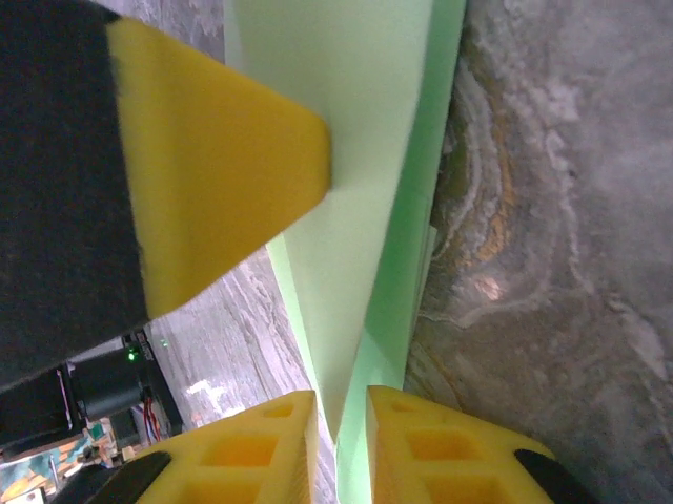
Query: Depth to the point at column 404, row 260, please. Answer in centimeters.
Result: 8.3
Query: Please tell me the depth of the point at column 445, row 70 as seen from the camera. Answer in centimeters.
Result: 6.6
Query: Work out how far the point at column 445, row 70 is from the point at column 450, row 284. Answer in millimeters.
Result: 37
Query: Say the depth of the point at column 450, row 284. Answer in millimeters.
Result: 77
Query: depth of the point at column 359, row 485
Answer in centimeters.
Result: 11.3
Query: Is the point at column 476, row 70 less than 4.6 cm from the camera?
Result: nope
